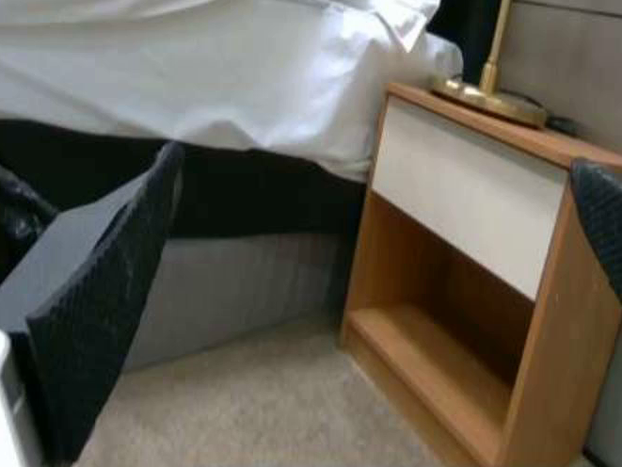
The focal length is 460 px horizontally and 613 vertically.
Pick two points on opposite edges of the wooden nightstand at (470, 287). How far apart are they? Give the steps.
Real size ≈ 46.9 cm
Opposite edges: (355, 256), (617, 328)
Size in pixels = √((617 - 355)² + (328 - 256)²) = 272 px
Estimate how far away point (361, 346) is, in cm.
89.8
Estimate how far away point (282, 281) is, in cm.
90.7
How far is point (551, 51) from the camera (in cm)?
89.4
